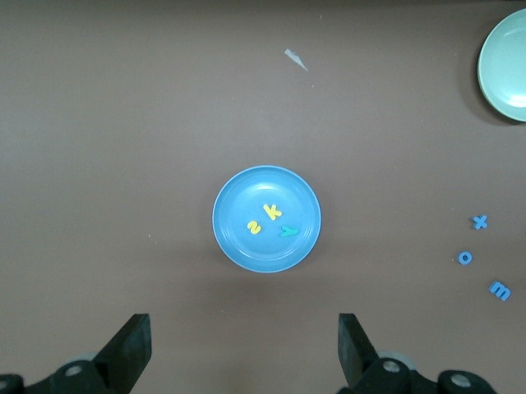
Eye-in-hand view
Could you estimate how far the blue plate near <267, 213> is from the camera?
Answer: It's roughly 59.6 cm from the lens.
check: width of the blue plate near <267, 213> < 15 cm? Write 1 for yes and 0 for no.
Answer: 0
